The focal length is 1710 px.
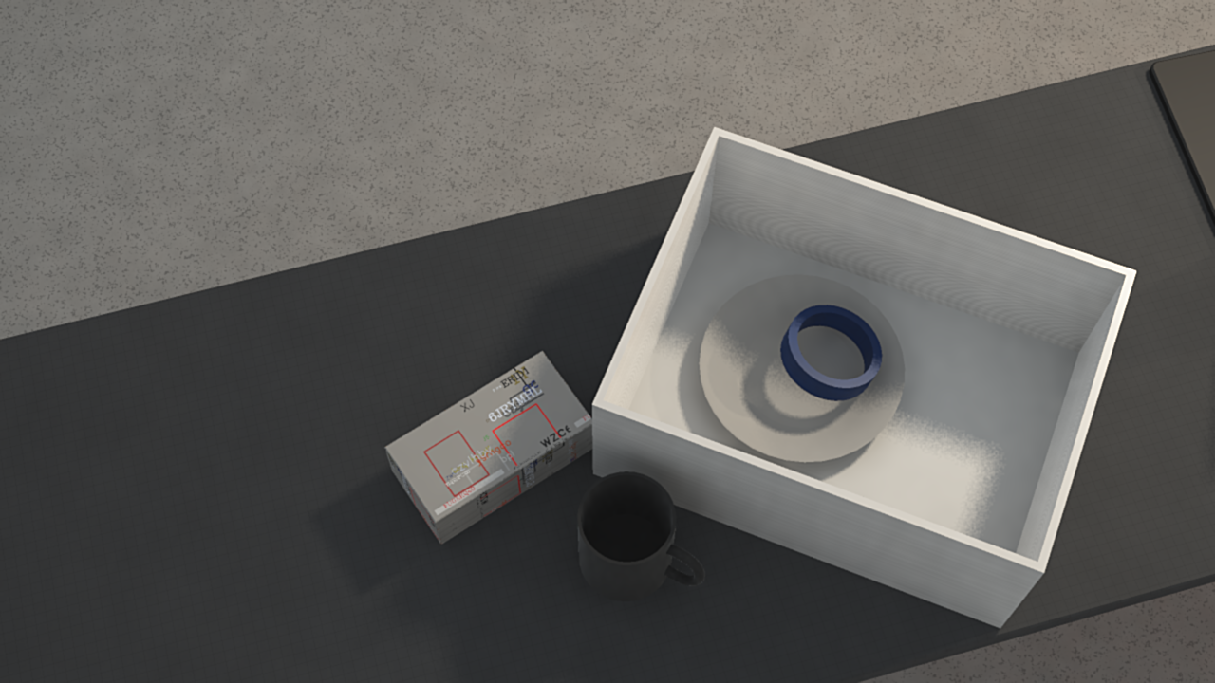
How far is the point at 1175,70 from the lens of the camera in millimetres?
1796

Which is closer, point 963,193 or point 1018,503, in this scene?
point 1018,503

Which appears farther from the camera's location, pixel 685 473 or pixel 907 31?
pixel 907 31

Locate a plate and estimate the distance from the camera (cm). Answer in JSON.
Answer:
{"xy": [768, 391], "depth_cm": 164.6}

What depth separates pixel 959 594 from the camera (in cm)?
152.0

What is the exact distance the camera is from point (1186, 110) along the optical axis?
1775mm

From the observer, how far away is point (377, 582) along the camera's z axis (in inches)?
61.89

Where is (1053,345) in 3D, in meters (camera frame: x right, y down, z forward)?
(0.436, 0.004, 1.671)

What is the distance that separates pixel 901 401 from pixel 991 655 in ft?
2.350

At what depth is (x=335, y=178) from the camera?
2529mm

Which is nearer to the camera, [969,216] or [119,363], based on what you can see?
[969,216]

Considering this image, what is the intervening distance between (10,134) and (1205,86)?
1704mm

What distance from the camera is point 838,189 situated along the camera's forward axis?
62.09 inches

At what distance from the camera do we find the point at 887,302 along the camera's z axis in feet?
5.548

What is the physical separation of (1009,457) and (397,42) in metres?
1.357

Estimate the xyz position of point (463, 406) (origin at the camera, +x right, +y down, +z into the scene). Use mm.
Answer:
(-133, 60, 1577)

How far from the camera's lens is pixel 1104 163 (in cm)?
176.2

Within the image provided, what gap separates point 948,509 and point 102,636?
78.7cm
